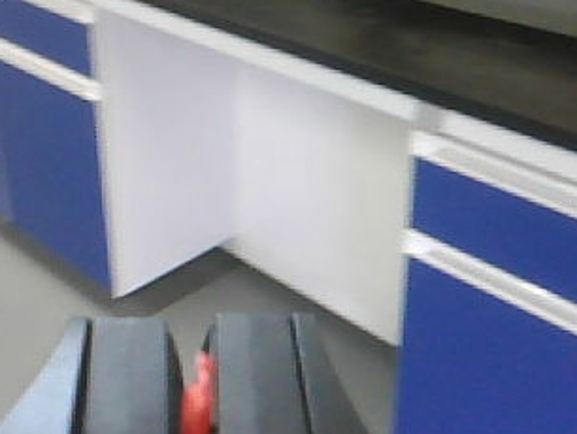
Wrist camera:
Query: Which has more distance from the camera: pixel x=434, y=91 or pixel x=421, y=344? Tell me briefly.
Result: Comparing how far pixel x=421, y=344 and pixel x=434, y=91 are from the camera, the farther is pixel x=421, y=344.
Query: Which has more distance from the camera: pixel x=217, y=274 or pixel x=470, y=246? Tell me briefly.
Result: Comparing how far pixel x=470, y=246 and pixel x=217, y=274 are from the camera, the farther is pixel x=217, y=274.
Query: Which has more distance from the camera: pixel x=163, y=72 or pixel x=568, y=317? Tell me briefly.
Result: Comparing how far pixel x=568, y=317 and pixel x=163, y=72 are from the camera, the farther is pixel x=163, y=72.
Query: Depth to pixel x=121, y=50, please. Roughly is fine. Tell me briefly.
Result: From where the picture was taken, pixel x=121, y=50 is about 5 feet away.
